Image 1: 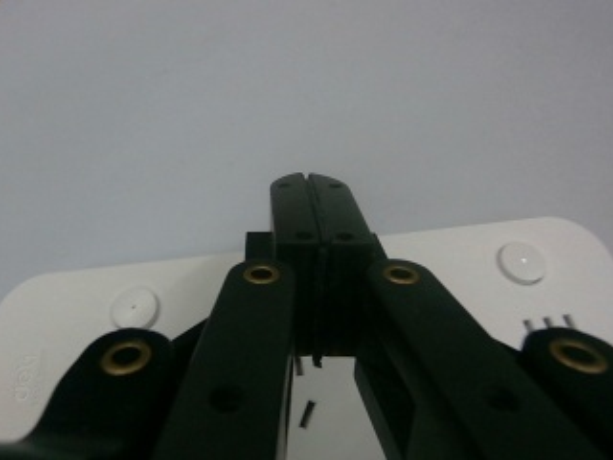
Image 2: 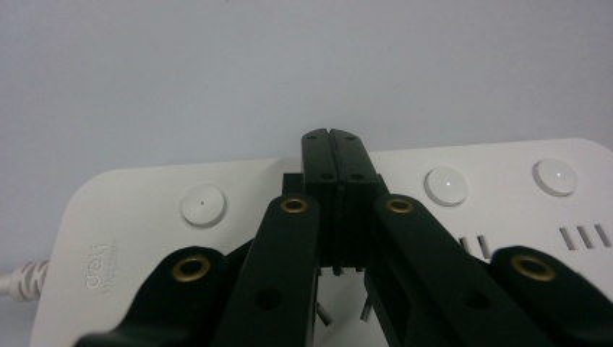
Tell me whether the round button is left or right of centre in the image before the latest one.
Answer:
right
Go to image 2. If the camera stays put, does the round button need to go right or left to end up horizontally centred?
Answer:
right
